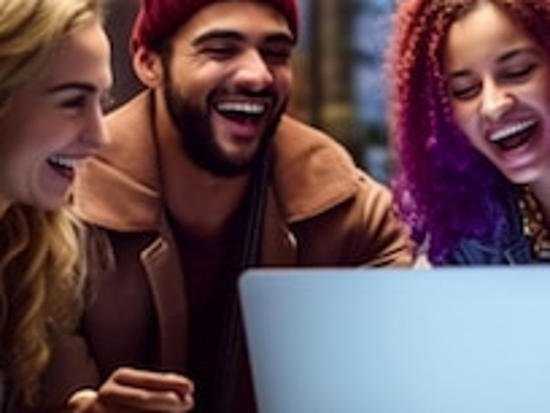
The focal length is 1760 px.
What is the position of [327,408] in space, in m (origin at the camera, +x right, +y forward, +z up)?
(0.05, 1.54, -0.17)

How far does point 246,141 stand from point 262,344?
0.96 m

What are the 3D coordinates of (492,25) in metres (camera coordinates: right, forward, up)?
(0.28, 2.25, 0.23)

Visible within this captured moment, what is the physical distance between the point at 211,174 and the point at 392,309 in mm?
1098

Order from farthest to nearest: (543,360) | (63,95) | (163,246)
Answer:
(163,246)
(63,95)
(543,360)

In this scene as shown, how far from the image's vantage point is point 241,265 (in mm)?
2538

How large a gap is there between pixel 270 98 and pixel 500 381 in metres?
1.14

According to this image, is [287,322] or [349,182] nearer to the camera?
[287,322]

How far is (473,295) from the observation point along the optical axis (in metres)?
1.45

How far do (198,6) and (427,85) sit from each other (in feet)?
1.29

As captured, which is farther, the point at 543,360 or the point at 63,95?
the point at 63,95

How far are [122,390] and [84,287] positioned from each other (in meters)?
0.49

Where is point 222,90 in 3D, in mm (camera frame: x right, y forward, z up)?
(-73, 2503, 163)

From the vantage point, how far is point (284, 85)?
2.56 m

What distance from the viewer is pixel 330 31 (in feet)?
23.7

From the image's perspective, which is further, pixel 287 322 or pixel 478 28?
pixel 478 28

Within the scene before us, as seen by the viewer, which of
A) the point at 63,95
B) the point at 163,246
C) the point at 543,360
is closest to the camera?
the point at 543,360

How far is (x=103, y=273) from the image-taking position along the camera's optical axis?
2.40 meters

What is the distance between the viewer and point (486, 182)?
7.64ft

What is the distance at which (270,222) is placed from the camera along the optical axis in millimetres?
2545

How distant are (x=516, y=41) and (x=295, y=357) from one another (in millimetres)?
826

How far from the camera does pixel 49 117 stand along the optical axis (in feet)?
6.34

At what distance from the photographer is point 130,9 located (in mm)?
7428
